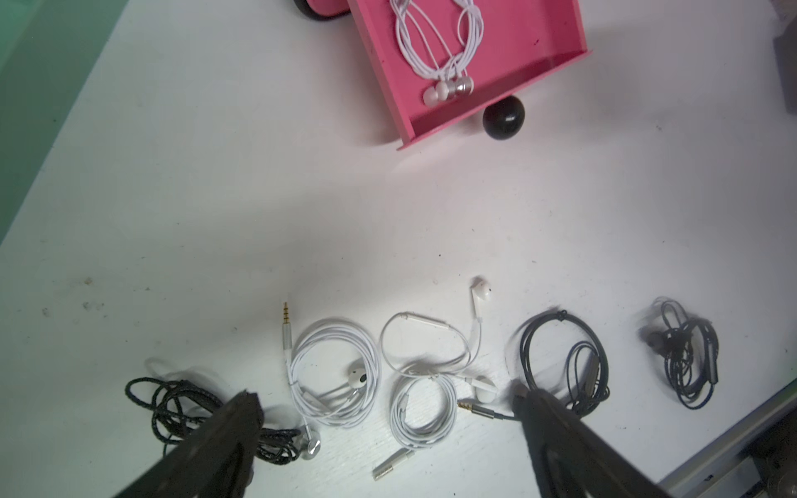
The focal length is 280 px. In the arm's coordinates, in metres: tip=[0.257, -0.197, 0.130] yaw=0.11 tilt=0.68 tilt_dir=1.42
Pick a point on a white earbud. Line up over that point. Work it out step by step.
White earbud: at (480, 291)
Going straight down, the gripper lands at: (362, 348)
Gap right in the picture ≈ 0.094 m
Gap up in the picture ≈ 0.039 m
Picture right, in the arm's axes = (cos(yaw), sin(yaw)) = (cos(0.11), sin(0.11)) = (0.994, 0.110)
Picture up, in the arm's axes = (-sin(yaw), cos(yaw)) = (-0.110, 0.994)
Move = gap right * picture right + gap up * picture up = 0.094 * (0.994, 0.110) + 0.039 * (-0.110, 0.994) = (0.089, 0.049) m
Goal = tip + move = (0.257, -0.197) + (0.089, 0.049) = (0.346, -0.148) m
Distance to move = sqrt(0.089^2 + 0.049^2) = 0.102 m
Lined up already (within 0.02 m)? 0.102 >= 0.02, so no
